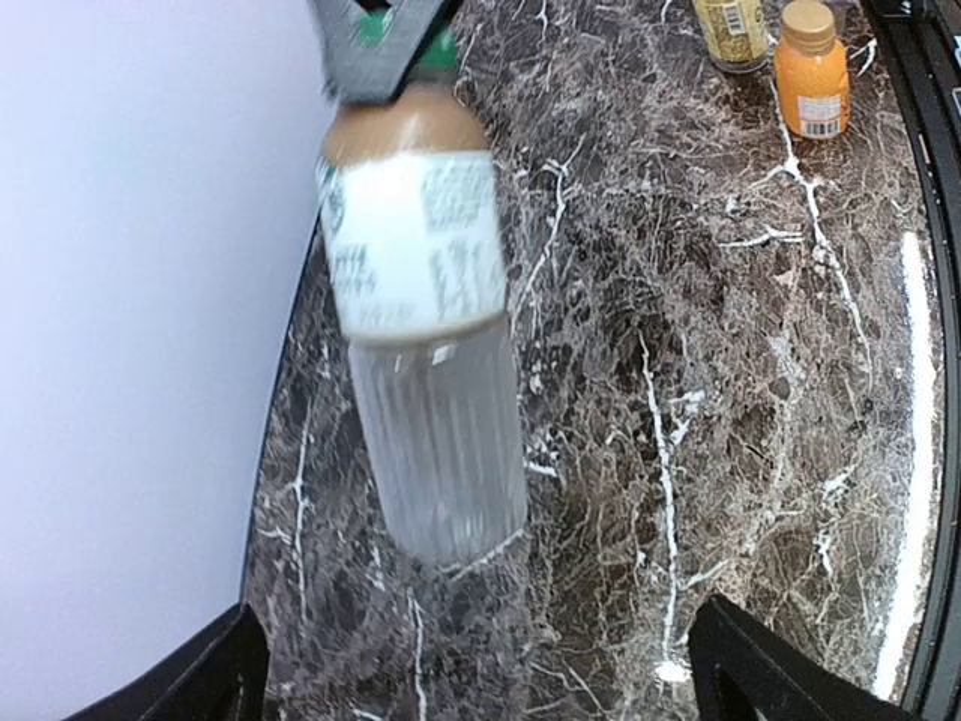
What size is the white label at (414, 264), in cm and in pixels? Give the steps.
Physical size ≈ 4.7 cm
Endpoints: (402, 155), (423, 336)
Size in pixels = √((423 - 402)² + (336 - 155)²) = 182 px
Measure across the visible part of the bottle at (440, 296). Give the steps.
Physical size ≈ 4.7 cm
Endpoints: (339, 308), (504, 289)
Size in pixels = √((504 - 339)² + (308 - 289)²) = 166 px
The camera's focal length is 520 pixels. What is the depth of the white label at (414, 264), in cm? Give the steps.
Distance = focal length × physical size / size in pixels = 520 × 4.7 / 182 = 13.4 cm
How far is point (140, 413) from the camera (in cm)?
51.9
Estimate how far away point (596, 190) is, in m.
0.45
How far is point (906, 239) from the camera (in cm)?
28.2
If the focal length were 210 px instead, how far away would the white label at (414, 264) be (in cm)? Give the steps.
Distance = focal length × physical size / size in pixels = 210 × 4.7 / 182 = 5.4 cm
